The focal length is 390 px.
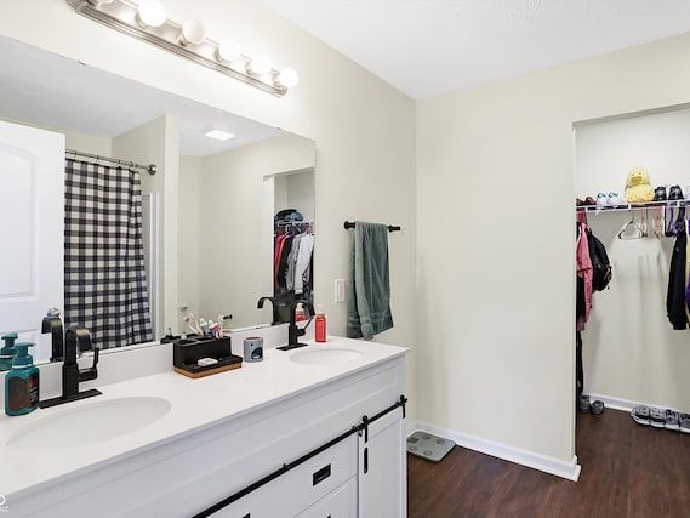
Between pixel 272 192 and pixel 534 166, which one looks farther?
pixel 534 166

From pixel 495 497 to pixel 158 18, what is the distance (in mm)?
2630

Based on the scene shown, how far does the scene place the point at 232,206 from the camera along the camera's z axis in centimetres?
170

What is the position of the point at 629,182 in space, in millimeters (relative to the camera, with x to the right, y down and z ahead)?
(2253, -604, 3013)

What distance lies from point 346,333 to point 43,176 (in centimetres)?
155

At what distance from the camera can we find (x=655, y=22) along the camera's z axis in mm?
1825

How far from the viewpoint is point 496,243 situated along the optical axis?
2510 millimetres

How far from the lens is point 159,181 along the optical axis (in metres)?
1.46

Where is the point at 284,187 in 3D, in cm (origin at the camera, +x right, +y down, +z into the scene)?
(-29, -35, 193)

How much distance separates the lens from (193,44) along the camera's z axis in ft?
4.80

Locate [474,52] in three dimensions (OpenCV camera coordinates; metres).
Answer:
(0.73, -1.15, 2.16)

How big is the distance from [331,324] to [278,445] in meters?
1.02

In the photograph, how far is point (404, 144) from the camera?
2736 millimetres

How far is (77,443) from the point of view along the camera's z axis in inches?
42.2

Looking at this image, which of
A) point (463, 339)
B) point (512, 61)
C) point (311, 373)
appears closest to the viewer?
point (311, 373)

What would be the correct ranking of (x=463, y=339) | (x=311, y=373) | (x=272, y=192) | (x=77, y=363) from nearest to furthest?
(x=77, y=363) < (x=311, y=373) < (x=272, y=192) < (x=463, y=339)

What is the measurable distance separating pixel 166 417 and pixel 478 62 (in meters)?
2.36

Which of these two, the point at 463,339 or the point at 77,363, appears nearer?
the point at 77,363

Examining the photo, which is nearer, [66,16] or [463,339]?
[66,16]

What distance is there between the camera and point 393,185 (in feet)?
8.60

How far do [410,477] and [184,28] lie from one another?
8.11 ft

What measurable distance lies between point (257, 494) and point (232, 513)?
0.28 feet

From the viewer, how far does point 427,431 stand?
111 inches
